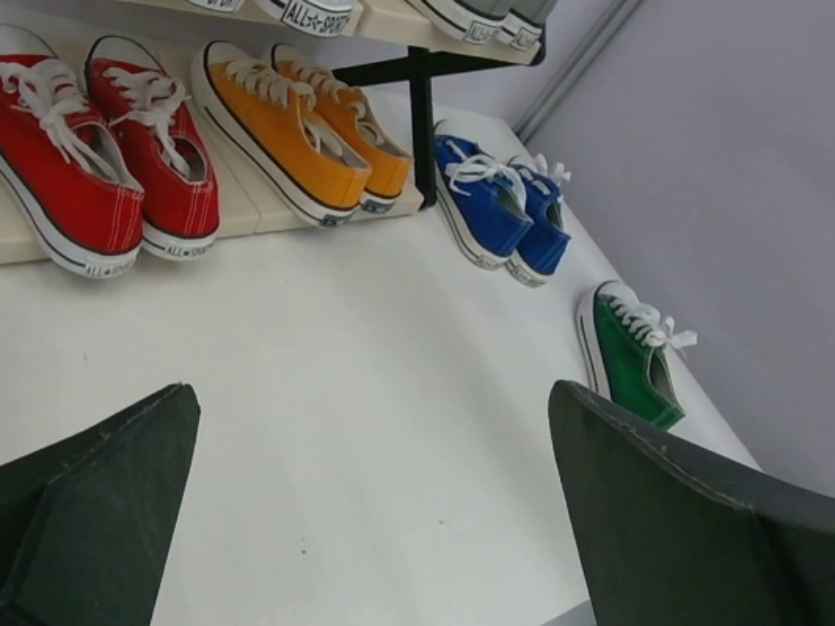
To get to the green shoe at (627, 334), what vertical direction in the photo does the outer blue shoe at (482, 193) need to move in?
down

Is the measured width of the outer blue shoe at (482, 193) below 0.045 metres? (Y/N)
N

As the image shows it, is the green shoe at (627, 334) left or right of the outer blue shoe at (482, 193)?
right

